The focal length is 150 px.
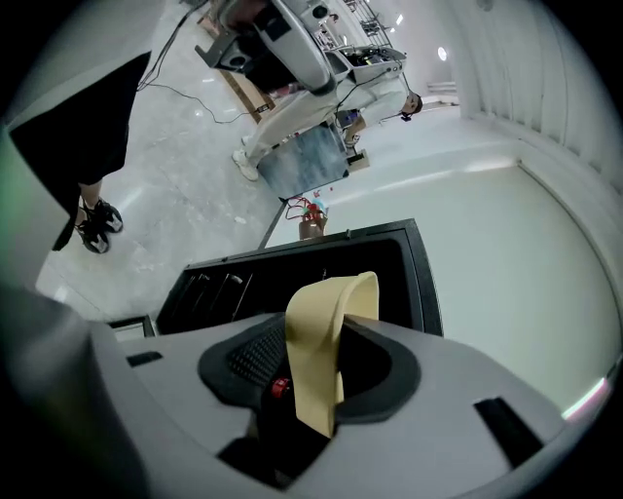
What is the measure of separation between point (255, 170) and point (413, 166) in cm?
139.4

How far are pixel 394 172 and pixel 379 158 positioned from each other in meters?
0.253

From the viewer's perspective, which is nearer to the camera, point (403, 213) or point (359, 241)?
point (359, 241)

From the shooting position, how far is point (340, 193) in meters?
1.381

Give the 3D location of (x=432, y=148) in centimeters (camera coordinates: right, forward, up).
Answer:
(107.6, 93.4, 86.2)

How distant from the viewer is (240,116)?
115.9 cm

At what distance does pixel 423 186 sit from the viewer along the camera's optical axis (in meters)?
1.002

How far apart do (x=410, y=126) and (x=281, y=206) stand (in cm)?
210.9

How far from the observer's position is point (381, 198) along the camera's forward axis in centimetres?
117.6

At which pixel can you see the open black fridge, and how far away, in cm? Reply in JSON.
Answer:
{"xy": [301, 268], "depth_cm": 31.5}

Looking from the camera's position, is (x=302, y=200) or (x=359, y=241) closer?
(x=359, y=241)

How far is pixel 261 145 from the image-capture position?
0.982m

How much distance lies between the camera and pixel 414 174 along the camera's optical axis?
3.458 ft

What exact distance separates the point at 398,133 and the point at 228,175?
205.7 centimetres

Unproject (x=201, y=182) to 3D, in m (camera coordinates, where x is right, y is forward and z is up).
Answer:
(-0.766, 0.831, 0.437)

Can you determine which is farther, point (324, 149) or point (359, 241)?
point (324, 149)

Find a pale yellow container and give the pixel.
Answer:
(323, 322)

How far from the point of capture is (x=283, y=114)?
0.769 m

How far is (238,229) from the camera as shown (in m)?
1.083
